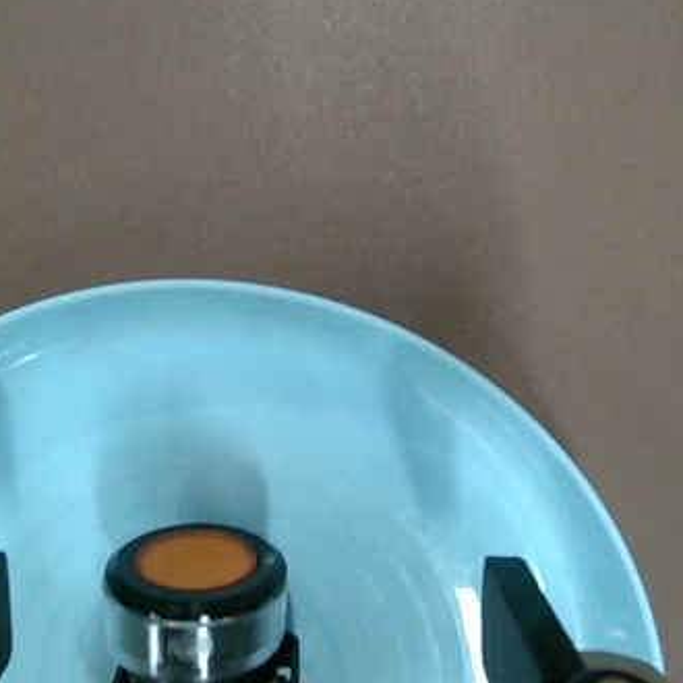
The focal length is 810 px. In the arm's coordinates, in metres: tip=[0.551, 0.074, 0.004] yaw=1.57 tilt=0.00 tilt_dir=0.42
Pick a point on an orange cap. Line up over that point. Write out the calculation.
Orange cap: pixel (197, 568)
Spot straight below the gripper: (246, 600)
Error right in the image ≈ -0.008 m
Error up in the image ≈ 0.012 m
Image right, in the arm's axes = (cos(yaw), sin(yaw)) = (cos(1.57), sin(1.57)) = (0.001, 1.000)
Image up, in the arm's axes = (-sin(yaw), cos(yaw)) = (-1.000, 0.001)
Move = error right × image right + error up × image up = -0.008 × (0.001, 1.000) + 0.012 × (-1.000, 0.001) = (-0.012, -0.008) m
Target = tip + move = (0.551, 0.074) + (-0.012, -0.008) = (0.539, 0.066) m
Length of the move = √((-0.012)² + (-0.008)²) = 0.014 m
Lined up before moving (within 0.02 m)? 0.014 < 0.02, so yes
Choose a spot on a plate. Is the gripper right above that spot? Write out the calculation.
Plate: pixel (251, 381)
Spot straight below the gripper: (246, 600)
Error right in the image ≈ 0.002 m
Error up in the image ≈ 0.044 m
Image right, in the arm's axes = (cos(yaw), sin(yaw)) = (cos(1.57), sin(1.57)) = (0.001, 1.000)
Image up, in the arm's axes = (-sin(yaw), cos(yaw)) = (-1.000, 0.001)
Move = error right × image right + error up × image up = 0.002 × (0.001, 1.000) + 0.044 × (-1.000, 0.001) = (-0.044, 0.002) m
Target = tip + move = (0.551, 0.074) + (-0.044, 0.002) = (0.507, 0.076) m
Length of the move = √((-0.044)² + 0.002²) = 0.044 m
Lined up (within 0.02 m)? 0.044 ≥ 0.02, so no
